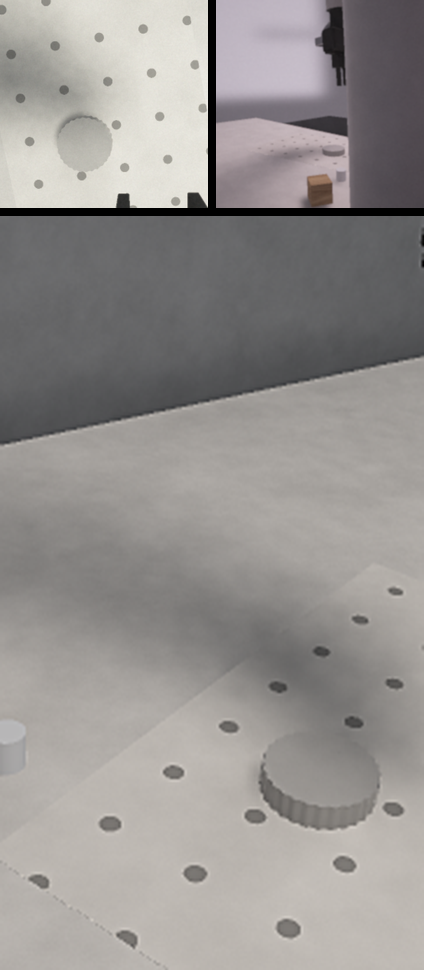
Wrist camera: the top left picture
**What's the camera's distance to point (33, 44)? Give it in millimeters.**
Its depth is about 296 millimeters.

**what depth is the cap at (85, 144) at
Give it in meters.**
Somewhere near 0.286 meters.

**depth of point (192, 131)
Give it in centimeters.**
Looks like 28.9 centimeters.

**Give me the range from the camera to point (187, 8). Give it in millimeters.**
Point (187, 8) sits about 276 millimeters away.

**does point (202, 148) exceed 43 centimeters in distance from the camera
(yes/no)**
no

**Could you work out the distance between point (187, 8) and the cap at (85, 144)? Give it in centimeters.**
Around 18.8 centimeters, point to point.

